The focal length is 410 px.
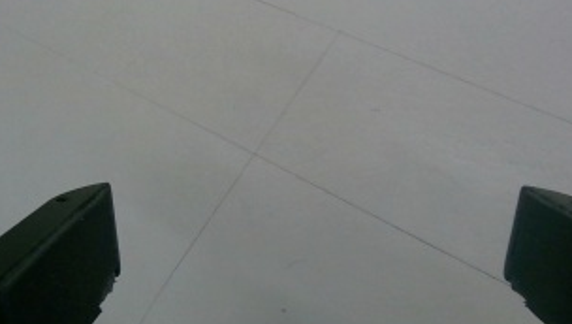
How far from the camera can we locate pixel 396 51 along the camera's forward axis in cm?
23.6

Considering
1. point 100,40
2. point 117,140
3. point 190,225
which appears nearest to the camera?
point 190,225

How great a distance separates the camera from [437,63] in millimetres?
231

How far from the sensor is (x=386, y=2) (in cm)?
25.3

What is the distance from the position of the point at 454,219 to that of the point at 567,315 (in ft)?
0.363

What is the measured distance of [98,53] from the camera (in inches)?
9.59

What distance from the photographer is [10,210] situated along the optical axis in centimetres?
19.9

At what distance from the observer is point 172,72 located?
235 millimetres

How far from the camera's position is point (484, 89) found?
0.222 m

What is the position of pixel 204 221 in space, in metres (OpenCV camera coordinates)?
(-0.039, 0.028, 0.194)

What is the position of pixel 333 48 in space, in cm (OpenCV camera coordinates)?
(2.7, -6.5, 23.9)

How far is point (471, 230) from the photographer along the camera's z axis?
0.188 meters

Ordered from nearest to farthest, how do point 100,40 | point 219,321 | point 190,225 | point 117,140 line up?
point 219,321, point 190,225, point 117,140, point 100,40

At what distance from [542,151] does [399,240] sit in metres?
0.087

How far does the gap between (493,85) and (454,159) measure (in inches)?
2.05

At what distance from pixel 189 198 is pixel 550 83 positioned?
0.651 ft

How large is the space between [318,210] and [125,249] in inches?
3.67

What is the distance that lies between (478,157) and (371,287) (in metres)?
0.085

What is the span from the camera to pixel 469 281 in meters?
0.177

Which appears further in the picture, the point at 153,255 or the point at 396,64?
the point at 396,64

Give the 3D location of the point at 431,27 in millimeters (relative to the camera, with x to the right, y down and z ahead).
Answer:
(84, -78, 243)

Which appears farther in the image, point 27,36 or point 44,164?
point 27,36

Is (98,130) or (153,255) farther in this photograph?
(98,130)
